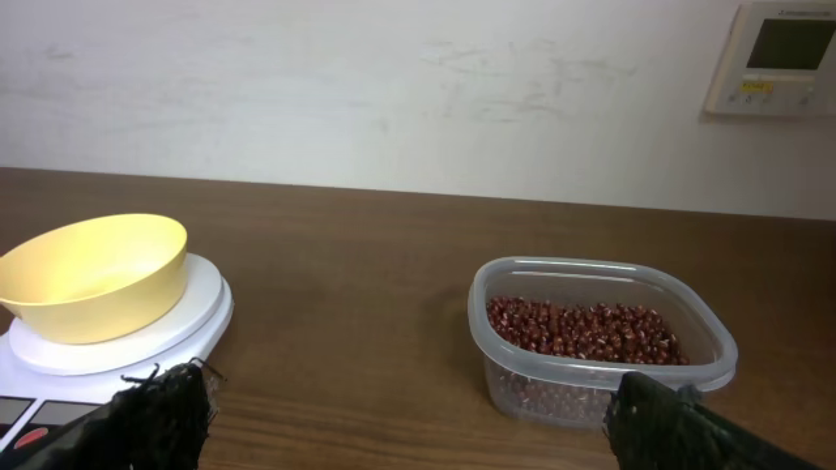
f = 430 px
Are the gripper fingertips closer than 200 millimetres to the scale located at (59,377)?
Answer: no
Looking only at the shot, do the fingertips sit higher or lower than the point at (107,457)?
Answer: higher
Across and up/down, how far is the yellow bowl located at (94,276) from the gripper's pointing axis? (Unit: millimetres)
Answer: 261 millimetres left, 101 millimetres down
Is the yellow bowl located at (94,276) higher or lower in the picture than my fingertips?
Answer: higher
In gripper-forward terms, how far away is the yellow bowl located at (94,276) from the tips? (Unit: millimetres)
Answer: 223 millimetres
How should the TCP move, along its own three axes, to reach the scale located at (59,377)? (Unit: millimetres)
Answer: 236 millimetres left, 131 millimetres down, 140 millimetres forward
